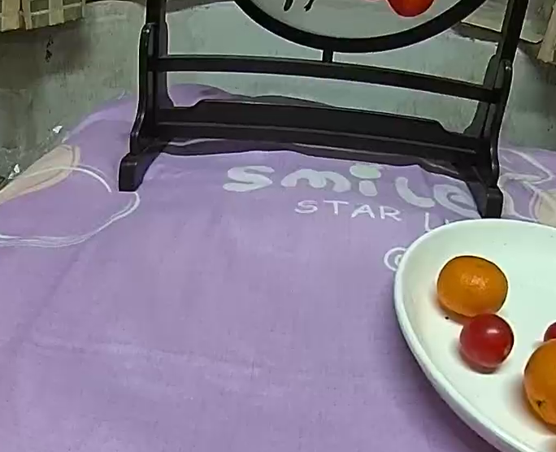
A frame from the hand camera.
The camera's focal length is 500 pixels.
Input: Tell me the distance between the spot at pixel <69, 210> and the spot at pixel <402, 153>. Measure in centimeters. Round it.
Output: The actual distance between the spot at pixel <69, 210> and the spot at pixel <402, 153> is close to 32 cm.
Input: Can you tell how far the spot at pixel <67, 289> is from the camera in centimeters? Round it.
Output: The scene depth at the spot at pixel <67, 289> is 30 cm.
Input: Work out how far the spot at pixel <67, 289> is from the spot at pixel <41, 114>. Measure in centimeters. Round it.
Output: The distance of the spot at pixel <67, 289> from the spot at pixel <41, 114> is about 100 cm.
